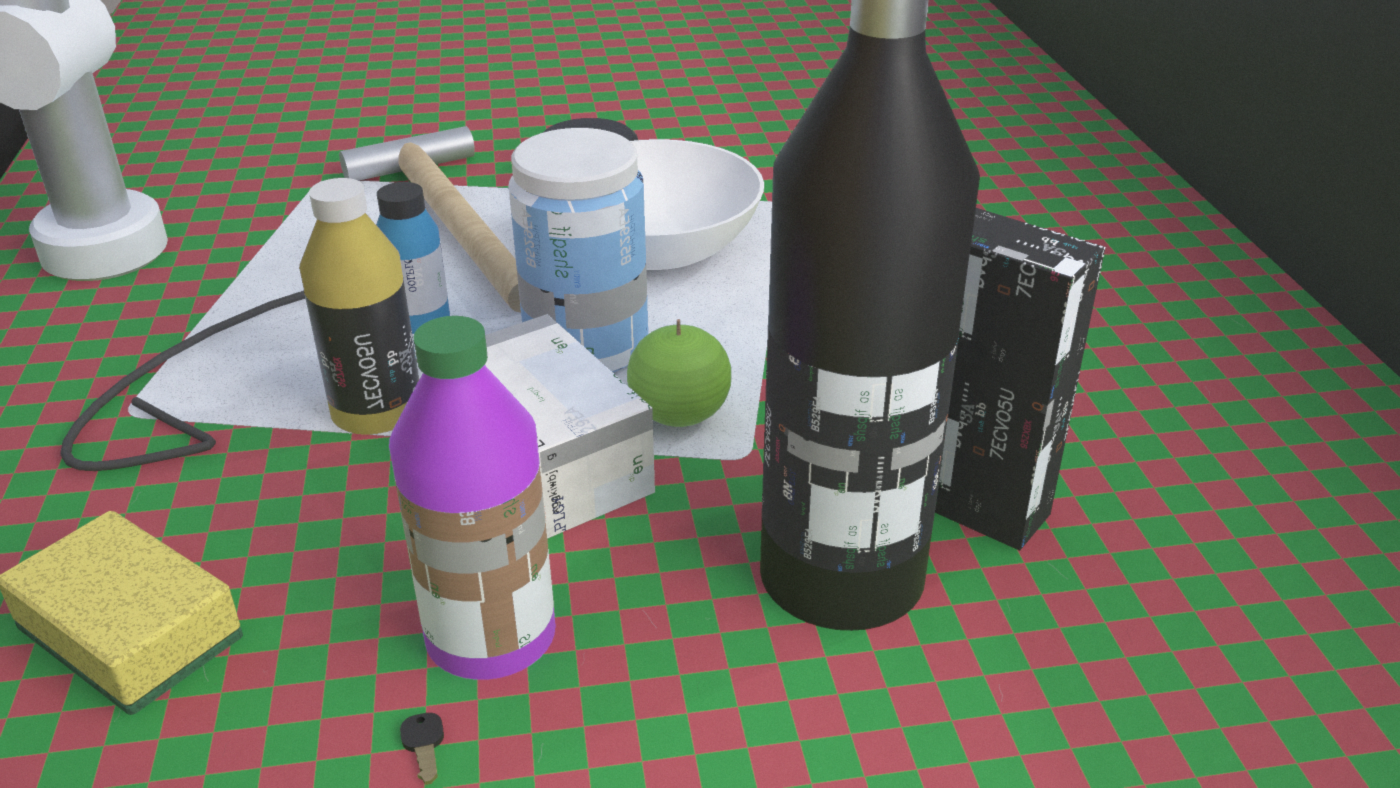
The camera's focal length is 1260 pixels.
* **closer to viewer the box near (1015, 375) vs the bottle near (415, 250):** the box
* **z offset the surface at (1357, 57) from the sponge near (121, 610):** 23.1 cm
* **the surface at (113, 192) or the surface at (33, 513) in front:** the surface at (33, 513)
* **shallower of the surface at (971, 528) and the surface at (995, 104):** the surface at (971, 528)
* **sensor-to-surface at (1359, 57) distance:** 83.1 cm
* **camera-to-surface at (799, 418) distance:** 57.6 cm
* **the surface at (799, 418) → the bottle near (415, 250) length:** 36.3 cm
